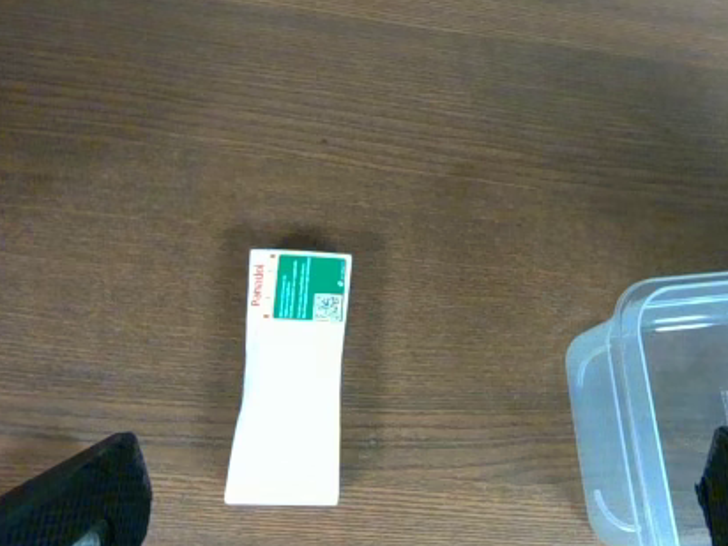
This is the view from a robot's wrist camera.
quick one: does the green label located at 310,274 have to move left or right to line up with the gripper? right
Would a 0.27 m forward shift leave the gripper's fingertips beyond the green label located at 310,274? Answer yes or no. yes
